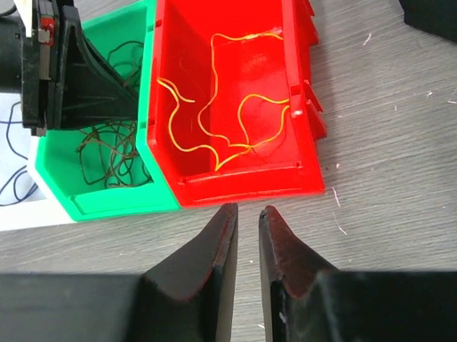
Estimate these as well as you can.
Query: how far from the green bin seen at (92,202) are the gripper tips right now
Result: Approx. 24.2 cm
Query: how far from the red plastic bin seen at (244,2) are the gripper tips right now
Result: Approx. 23.9 cm
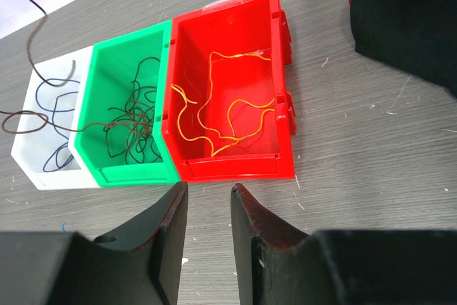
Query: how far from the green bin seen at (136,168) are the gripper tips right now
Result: Approx. 18.6 cm
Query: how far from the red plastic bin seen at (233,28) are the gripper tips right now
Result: Approx. 22.7 cm
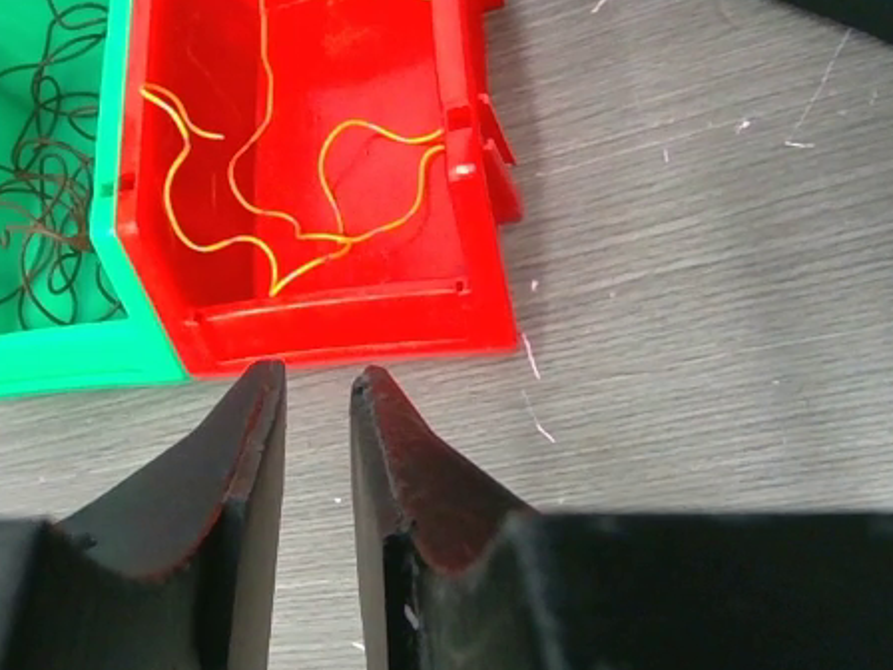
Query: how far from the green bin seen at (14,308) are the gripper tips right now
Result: Approx. 28.1 cm
